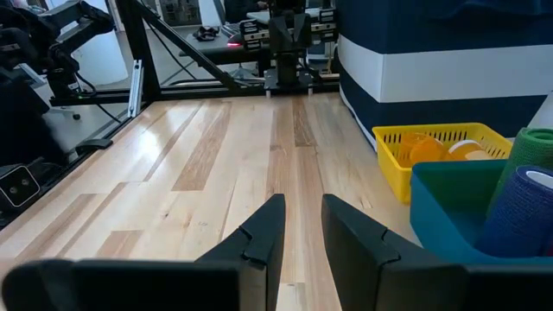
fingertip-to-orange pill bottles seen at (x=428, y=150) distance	0.33 meters
